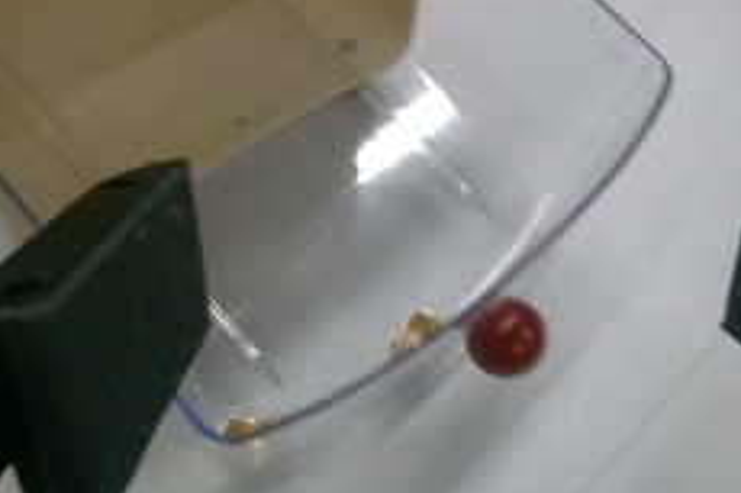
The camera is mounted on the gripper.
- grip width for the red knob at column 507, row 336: 17 millimeters.
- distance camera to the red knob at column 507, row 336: 145 millimeters.
